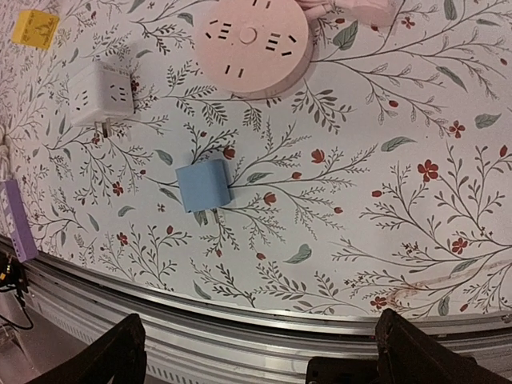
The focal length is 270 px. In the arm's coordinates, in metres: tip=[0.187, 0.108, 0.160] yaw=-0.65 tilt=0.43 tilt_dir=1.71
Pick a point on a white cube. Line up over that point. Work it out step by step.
White cube: pixel (100, 90)
Spot straight below the gripper: (311, 226)
Offset right in the picture ≈ -0.192 m
Offset up in the picture ≈ 0.135 m
Picture right, in the arm's axes = (cos(yaw), sin(yaw)) = (cos(-0.65), sin(-0.65)) = (0.796, -0.605)
Picture up, in the arm's axes = (-sin(yaw), cos(yaw)) = (0.605, 0.796)
Move = offset right × picture right + offset up × picture up = -0.192 × (0.796, -0.605) + 0.135 × (0.605, 0.796) = (-0.071, 0.224) m
New position = tip + move = (0.187, 0.108) + (-0.071, 0.224) = (0.116, 0.332) m
Distance to move = √((-0.071)² + 0.224²) = 0.235 m
Lined up to begin with (within 0.02 m)? 0.235 ≥ 0.02, so no
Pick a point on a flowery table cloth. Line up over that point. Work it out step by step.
Flowery table cloth: pixel (370, 178)
Spot straight below the gripper: (311, 226)
Offset right in the picture ≈ 0.050 m
Offset up in the picture ≈ 0.045 m
Picture right, in the arm's axes = (cos(yaw), sin(yaw)) = (cos(-0.65), sin(-0.65)) = (0.796, -0.605)
Picture up, in the arm's axes = (-sin(yaw), cos(yaw)) = (0.605, 0.796)
Move = offset right × picture right + offset up × picture up = 0.050 × (0.796, -0.605) + 0.045 × (0.605, 0.796) = (0.067, 0.006) m
New position = tip + move = (0.187, 0.108) + (0.067, 0.006) = (0.254, 0.114) m
Distance to move = √(0.067² + 0.006²) = 0.067 m
Lined up to begin with (within 0.02 m)? 0.067 ≥ 0.02, so no
